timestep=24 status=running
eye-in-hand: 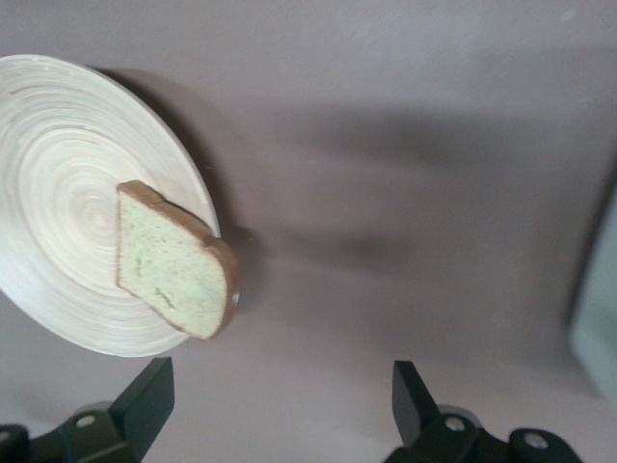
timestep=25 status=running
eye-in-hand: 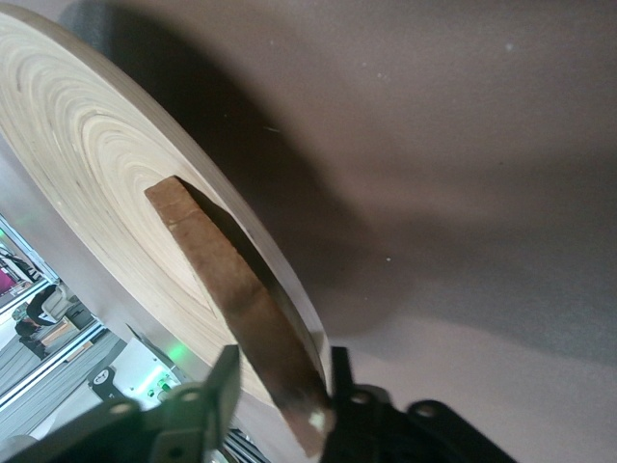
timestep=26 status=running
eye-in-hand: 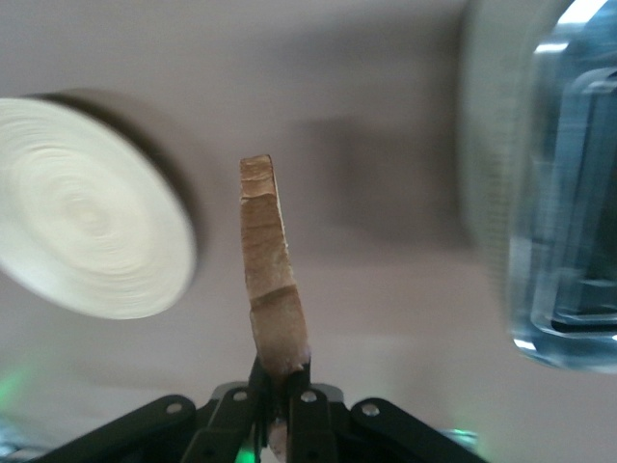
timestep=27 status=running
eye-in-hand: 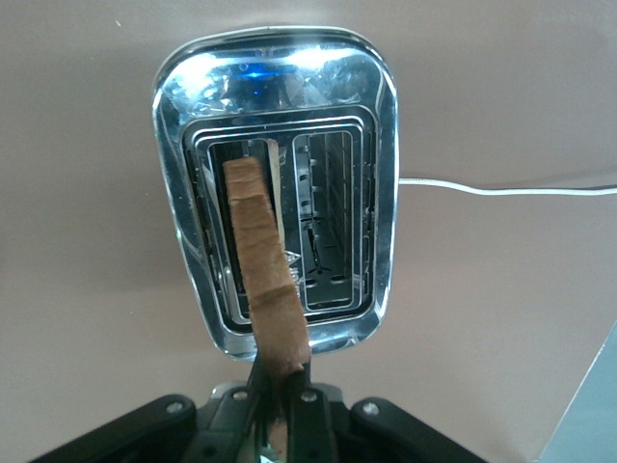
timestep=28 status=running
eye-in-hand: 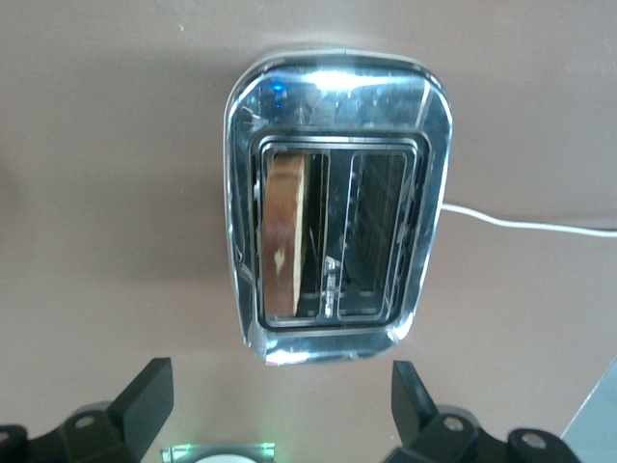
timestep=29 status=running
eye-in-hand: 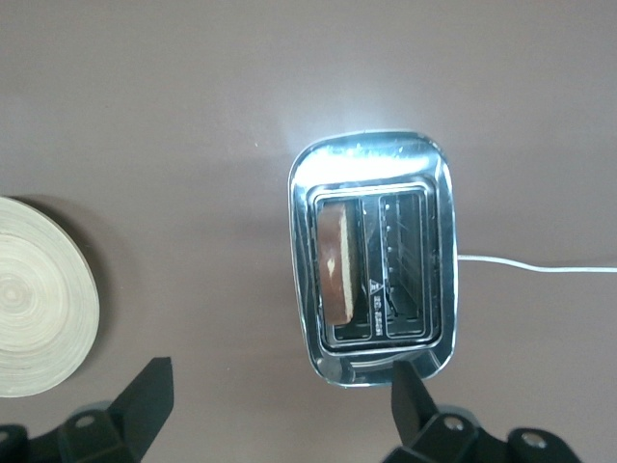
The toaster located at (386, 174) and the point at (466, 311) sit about 12.2 inches from each other.
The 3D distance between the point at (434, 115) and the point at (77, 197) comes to 20.4 inches.
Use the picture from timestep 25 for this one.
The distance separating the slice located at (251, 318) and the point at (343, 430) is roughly 2.2 inches.
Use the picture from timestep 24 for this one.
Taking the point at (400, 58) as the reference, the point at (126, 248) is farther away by 3.1 inches.
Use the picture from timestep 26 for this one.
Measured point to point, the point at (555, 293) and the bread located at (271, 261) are 7.0 inches apart.
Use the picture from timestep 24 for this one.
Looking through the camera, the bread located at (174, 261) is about 12.8 inches away.
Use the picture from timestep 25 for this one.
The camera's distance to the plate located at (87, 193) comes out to 12.2 inches.
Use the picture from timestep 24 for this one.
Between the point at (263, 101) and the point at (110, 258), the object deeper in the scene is the point at (110, 258).
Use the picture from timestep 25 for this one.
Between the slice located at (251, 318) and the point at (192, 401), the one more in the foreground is the point at (192, 401).
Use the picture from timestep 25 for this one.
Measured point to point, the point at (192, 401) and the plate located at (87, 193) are 10.2 inches apart.
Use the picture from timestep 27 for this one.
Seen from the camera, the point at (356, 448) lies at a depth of 4.2 inches.
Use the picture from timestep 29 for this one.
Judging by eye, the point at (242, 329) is 22.1 inches from the camera.
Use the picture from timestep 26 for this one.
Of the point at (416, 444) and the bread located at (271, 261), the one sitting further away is the bread located at (271, 261).
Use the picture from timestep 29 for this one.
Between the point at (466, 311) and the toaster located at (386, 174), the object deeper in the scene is the point at (466, 311).
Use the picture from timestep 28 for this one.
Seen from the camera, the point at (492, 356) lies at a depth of 24.2 inches.
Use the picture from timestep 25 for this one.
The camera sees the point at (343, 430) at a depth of 3.8 inches.
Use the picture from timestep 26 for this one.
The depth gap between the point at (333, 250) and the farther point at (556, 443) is 5.4 inches.
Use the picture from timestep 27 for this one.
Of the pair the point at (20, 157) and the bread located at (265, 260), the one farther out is the point at (20, 157).
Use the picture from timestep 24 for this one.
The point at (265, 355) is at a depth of 16.1 inches.
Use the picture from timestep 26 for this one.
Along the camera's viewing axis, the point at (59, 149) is 16.2 inches out.
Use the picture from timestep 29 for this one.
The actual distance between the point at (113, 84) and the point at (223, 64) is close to 6.1 inches.
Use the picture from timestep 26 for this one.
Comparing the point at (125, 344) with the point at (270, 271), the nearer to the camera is the point at (270, 271).
